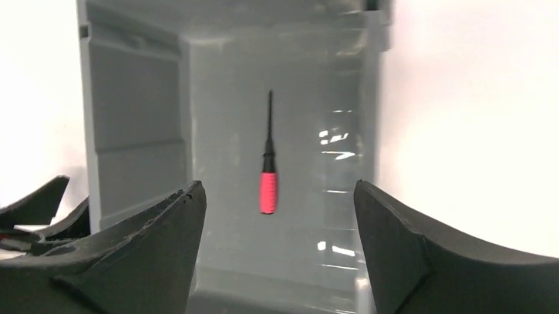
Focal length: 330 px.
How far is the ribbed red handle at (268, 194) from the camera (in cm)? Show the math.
Real span ≈ 5.7 cm
Edges: (268, 172), (268, 213)
Apparent span = 213 − 172 = 41 px
Depth = focal length × real span / apparent span = 330 × 5.7 / 41 = 45.9 cm
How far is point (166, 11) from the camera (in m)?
0.354
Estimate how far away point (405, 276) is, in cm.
8.6
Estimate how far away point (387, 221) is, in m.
0.098
